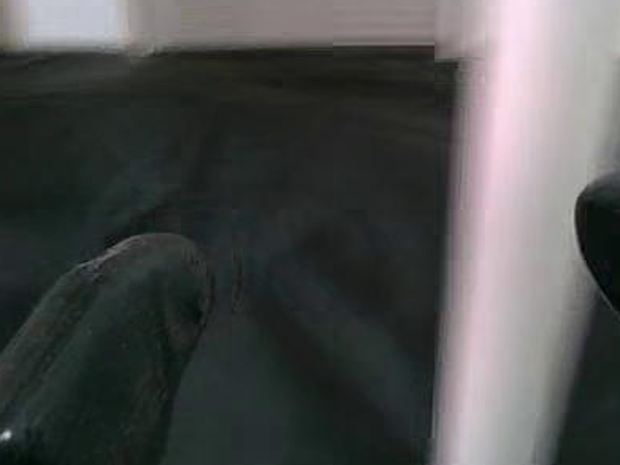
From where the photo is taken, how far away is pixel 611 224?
0.089 m

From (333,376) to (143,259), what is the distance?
0.370 feet

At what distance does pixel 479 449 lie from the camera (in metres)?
0.161

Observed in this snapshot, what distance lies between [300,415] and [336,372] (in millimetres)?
20

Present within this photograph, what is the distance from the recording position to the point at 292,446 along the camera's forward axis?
165 mm

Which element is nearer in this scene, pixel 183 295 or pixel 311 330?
pixel 183 295

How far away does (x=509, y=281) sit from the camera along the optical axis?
0.500 feet

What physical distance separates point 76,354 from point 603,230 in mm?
72

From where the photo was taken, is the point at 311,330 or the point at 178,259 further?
the point at 311,330

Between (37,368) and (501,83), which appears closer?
(37,368)

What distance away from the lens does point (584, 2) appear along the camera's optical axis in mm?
125

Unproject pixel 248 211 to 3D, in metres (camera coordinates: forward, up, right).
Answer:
(0.294, 0.010, -0.028)

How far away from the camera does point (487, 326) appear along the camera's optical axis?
15.9 centimetres

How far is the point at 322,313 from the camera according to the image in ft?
0.719

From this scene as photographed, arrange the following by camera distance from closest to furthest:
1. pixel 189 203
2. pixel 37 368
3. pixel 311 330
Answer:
1. pixel 37 368
2. pixel 311 330
3. pixel 189 203

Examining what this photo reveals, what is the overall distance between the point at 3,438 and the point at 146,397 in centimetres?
1.9

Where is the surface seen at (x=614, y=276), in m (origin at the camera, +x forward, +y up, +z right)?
(0.089, -0.006, 0.043)

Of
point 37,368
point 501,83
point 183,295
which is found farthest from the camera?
point 501,83

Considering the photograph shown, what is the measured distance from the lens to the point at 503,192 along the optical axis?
148 mm

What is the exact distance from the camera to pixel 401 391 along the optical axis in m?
0.181

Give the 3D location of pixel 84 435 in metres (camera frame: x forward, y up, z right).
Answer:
(0.066, -0.020, -0.022)

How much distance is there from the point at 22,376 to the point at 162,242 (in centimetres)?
3.0

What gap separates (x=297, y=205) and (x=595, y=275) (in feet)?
0.700
